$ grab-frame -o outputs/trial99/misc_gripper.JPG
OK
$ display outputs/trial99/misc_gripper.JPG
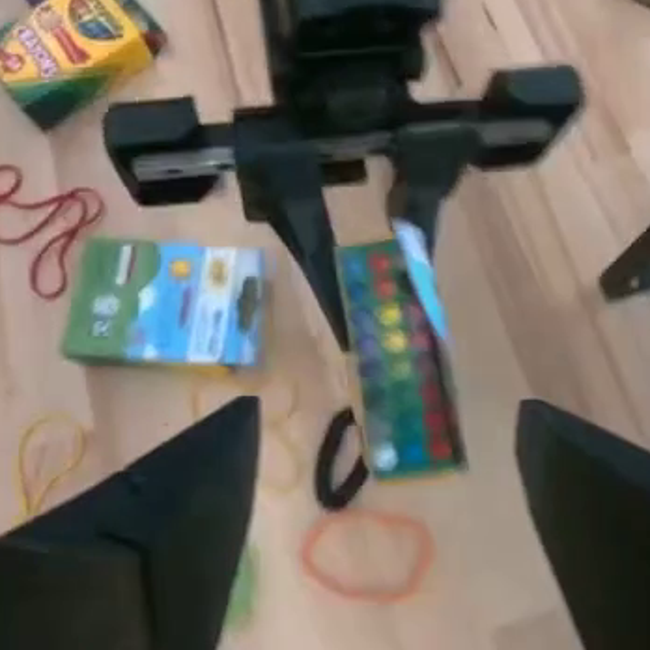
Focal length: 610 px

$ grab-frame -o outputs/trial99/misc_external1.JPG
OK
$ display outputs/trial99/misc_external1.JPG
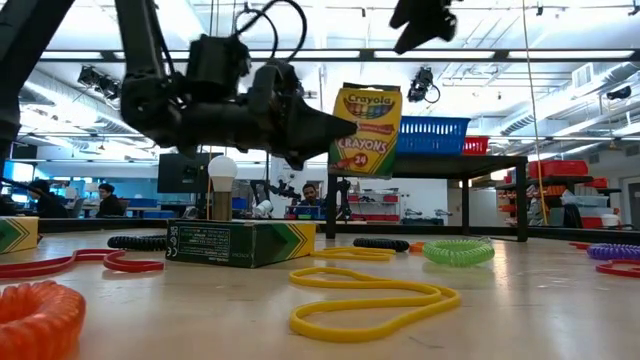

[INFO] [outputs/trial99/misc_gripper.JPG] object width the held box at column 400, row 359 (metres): 0.029
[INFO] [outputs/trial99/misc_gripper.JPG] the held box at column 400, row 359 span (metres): 0.084
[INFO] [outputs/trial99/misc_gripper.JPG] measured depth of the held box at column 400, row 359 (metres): 0.213
